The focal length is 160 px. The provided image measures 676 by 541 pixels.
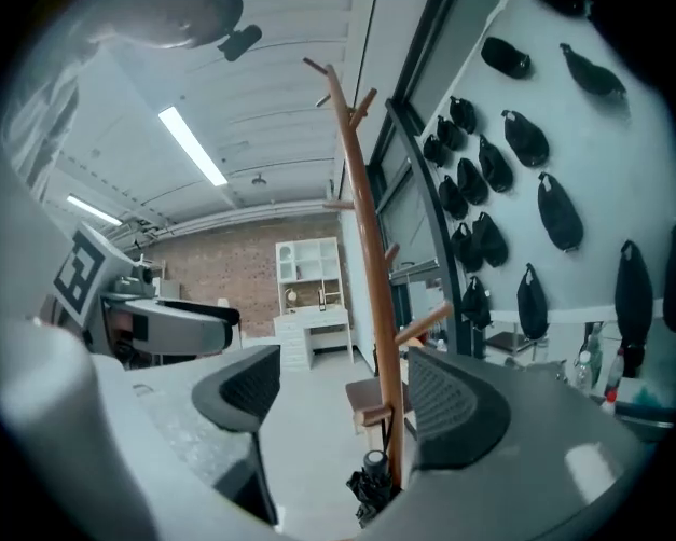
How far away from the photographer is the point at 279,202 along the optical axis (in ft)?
10.028

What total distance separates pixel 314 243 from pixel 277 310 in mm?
1359

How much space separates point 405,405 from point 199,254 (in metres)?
3.938

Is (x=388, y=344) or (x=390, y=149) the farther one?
(x=390, y=149)

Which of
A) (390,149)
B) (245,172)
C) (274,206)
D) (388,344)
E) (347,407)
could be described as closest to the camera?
(388,344)

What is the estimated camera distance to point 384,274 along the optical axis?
0.232m

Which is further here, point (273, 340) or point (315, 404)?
point (273, 340)

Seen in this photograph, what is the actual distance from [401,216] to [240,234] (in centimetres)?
290.6

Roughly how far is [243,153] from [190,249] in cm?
241.6

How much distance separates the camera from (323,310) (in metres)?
2.374

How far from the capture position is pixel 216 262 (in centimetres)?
277.5

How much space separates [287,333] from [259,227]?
2065 millimetres

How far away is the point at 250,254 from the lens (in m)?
2.849

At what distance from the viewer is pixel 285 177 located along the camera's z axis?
7.798 feet

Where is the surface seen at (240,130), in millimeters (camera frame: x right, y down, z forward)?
(-1135, -1622, 1373)

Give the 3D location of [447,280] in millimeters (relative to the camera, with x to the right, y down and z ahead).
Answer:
(620, 60, 816)

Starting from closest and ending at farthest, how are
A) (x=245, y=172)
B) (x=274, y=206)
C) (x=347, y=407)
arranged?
(x=347, y=407) < (x=245, y=172) < (x=274, y=206)

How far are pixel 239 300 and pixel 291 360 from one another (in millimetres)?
1526

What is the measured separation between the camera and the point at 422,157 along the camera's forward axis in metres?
0.910

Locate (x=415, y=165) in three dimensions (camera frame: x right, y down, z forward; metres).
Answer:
(0.530, -0.717, 0.932)

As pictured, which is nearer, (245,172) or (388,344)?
(388,344)

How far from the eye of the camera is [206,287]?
106.02 inches

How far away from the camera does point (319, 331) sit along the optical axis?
104.55 inches
